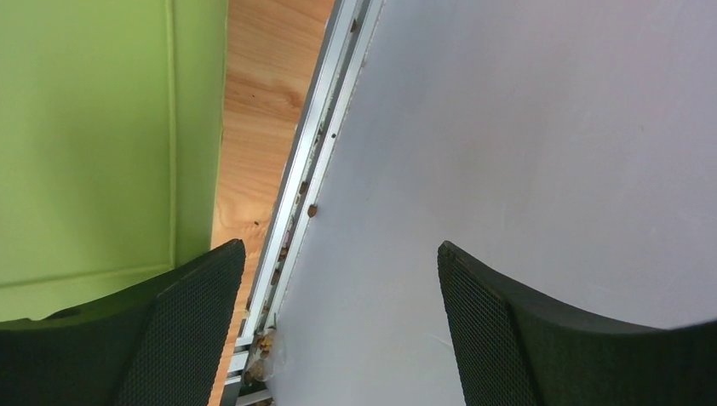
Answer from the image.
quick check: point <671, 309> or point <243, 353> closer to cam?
Point <671, 309>.
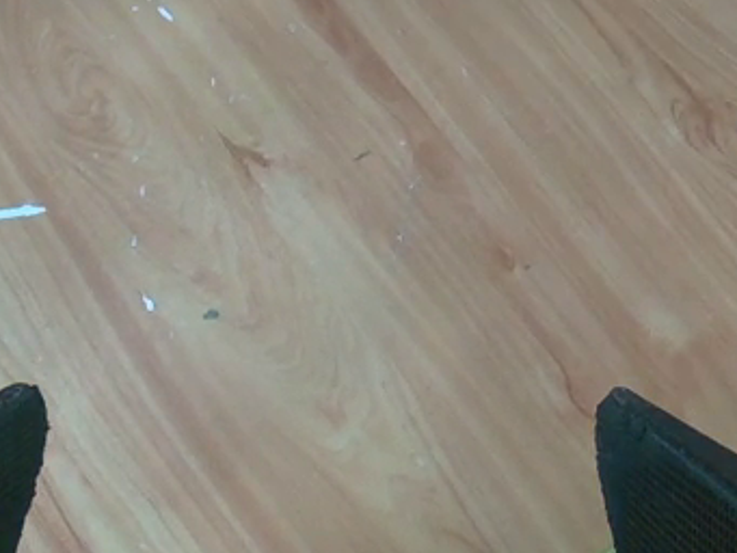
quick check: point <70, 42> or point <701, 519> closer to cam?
Point <701, 519>.
